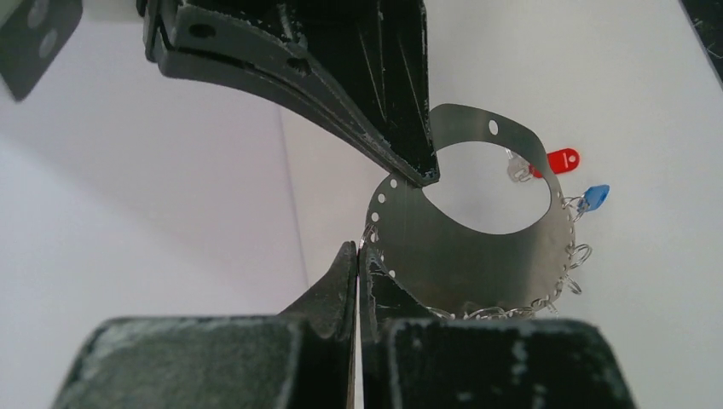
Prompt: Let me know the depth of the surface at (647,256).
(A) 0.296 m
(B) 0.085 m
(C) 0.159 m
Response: (A)

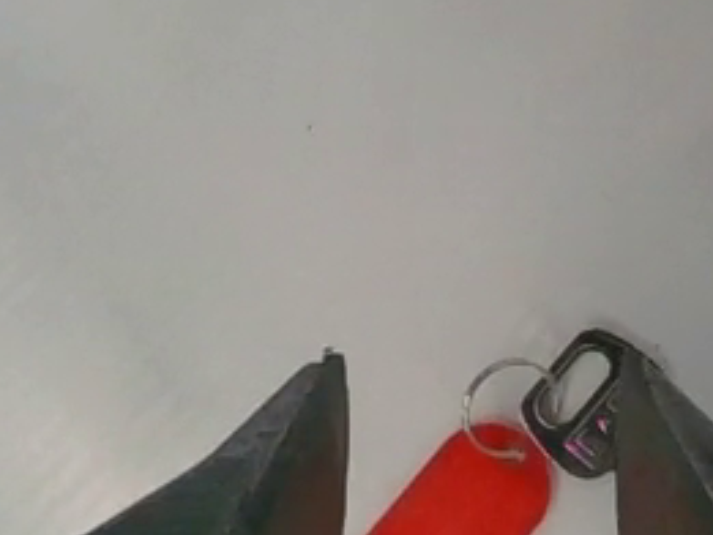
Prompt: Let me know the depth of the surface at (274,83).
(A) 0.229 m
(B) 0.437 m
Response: (A)

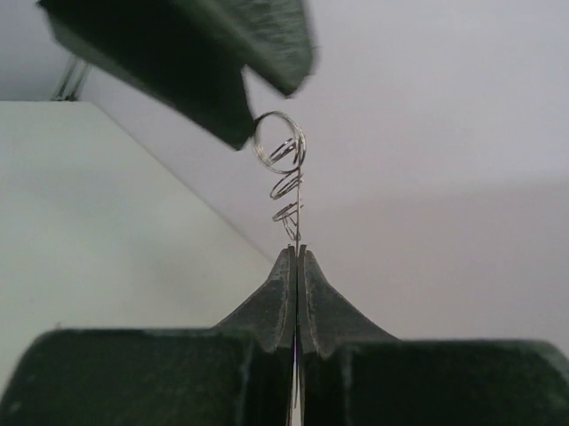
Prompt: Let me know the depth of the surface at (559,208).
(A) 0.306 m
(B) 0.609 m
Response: (B)

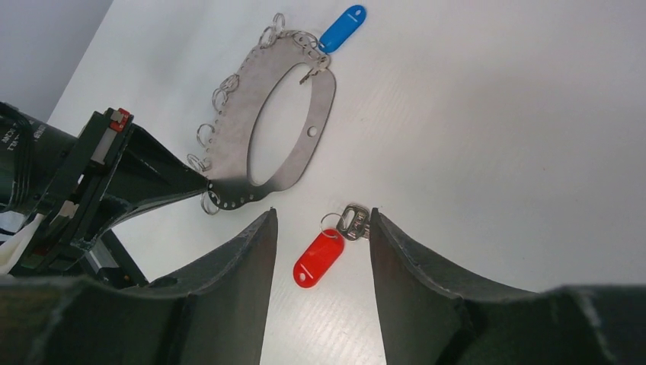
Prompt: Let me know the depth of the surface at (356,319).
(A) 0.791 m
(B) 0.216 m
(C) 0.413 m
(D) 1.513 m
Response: (B)

